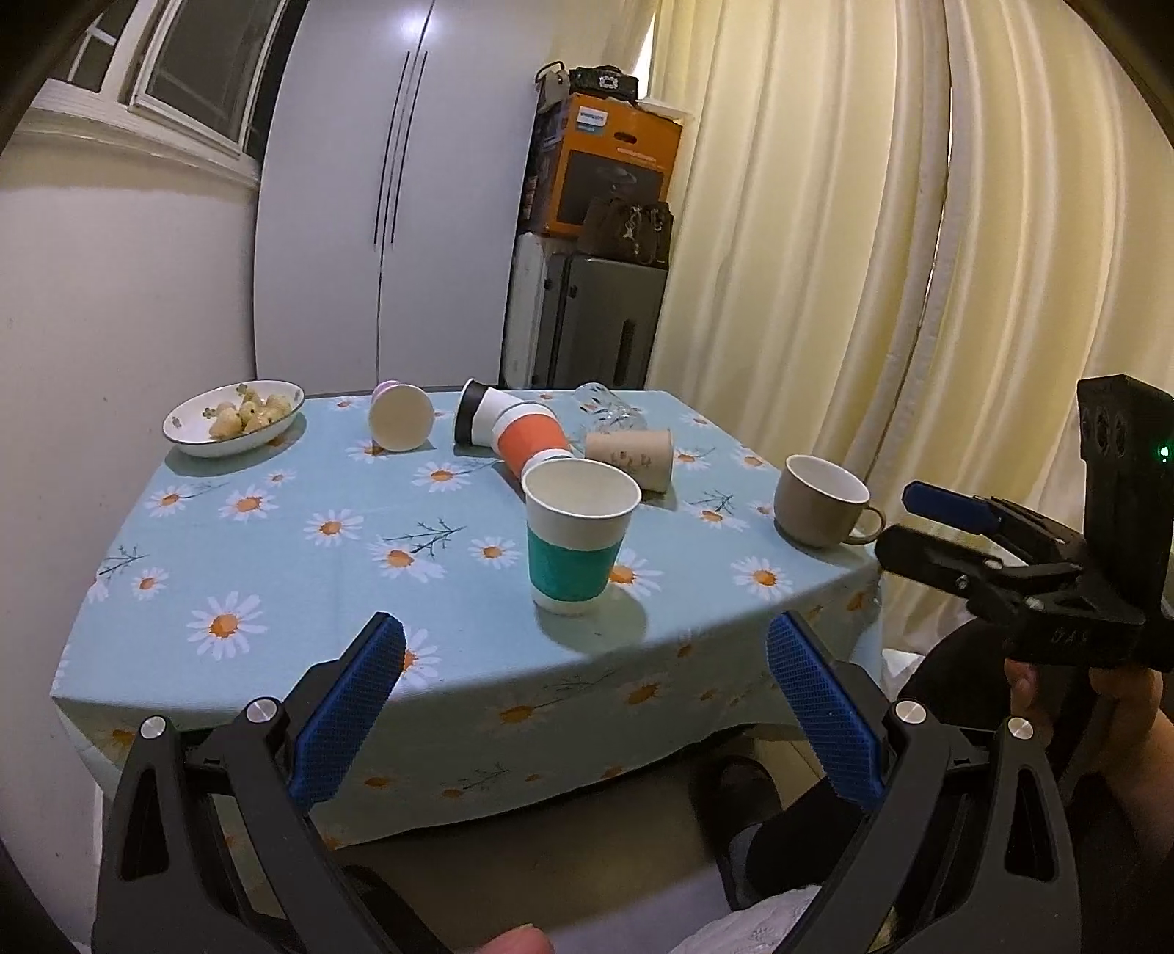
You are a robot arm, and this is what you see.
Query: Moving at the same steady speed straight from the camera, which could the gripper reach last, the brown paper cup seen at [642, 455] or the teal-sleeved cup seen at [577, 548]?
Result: the brown paper cup
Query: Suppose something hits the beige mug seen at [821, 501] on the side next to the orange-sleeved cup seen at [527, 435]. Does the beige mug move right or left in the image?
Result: right
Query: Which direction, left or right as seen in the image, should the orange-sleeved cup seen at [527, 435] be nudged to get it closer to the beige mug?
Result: right
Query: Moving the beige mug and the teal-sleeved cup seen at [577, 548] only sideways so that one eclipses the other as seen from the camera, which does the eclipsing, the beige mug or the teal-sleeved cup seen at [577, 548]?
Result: the teal-sleeved cup
